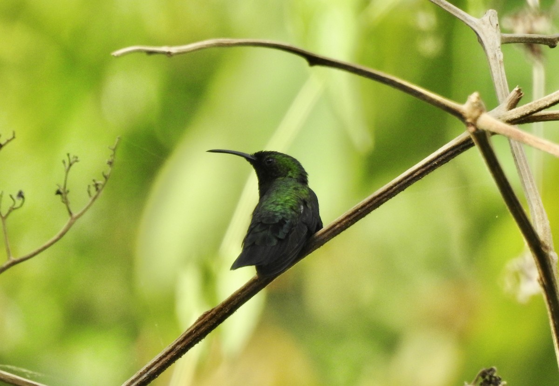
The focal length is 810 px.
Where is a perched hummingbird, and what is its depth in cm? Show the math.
Position in the image: (277, 212)
Endpoints: (273, 275), (280, 153)
Apparent size = √((280 - 273)² + (275 - 153)²) = 122 px
True size ≈ 6.2 cm
Distance = focal length × true size / apparent size = 810 × 6.2 / 122 = 41.2 cm
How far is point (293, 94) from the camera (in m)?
0.590
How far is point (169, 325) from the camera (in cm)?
55.3
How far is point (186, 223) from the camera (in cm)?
57.5
